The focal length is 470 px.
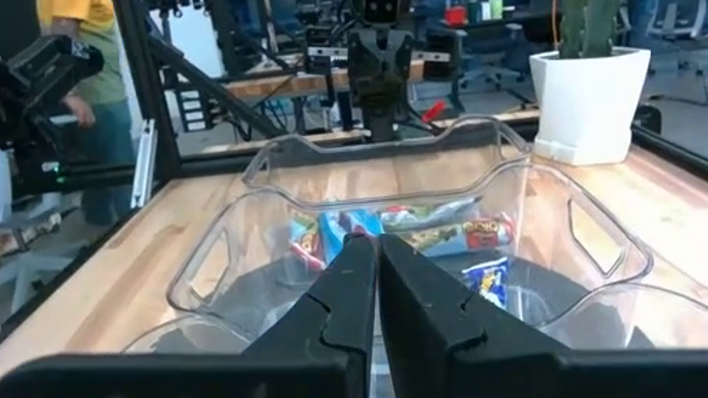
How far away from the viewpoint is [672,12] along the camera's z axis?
4.411 meters

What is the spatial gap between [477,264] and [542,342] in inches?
14.47

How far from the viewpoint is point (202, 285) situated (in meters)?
0.459

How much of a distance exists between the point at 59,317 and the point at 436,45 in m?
0.499

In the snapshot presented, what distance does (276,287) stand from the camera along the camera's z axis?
44.0cm

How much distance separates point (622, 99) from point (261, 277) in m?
0.496

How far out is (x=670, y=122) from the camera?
131.11 inches

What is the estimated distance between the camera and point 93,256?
0.543 metres

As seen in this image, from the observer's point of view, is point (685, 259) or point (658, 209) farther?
point (658, 209)

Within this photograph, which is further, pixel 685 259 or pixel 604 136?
pixel 604 136

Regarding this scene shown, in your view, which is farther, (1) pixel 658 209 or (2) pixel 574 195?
(2) pixel 574 195

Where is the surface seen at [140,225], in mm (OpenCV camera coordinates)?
(-285, 35, 614)

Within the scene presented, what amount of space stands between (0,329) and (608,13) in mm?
742

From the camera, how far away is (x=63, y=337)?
40.4 centimetres

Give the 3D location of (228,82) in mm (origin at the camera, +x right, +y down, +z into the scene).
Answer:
(-501, -463, 1815)

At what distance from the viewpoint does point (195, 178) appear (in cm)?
77.7

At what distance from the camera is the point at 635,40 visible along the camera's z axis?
4.743 metres

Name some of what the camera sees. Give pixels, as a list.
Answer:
- yellow shirt (77,10)
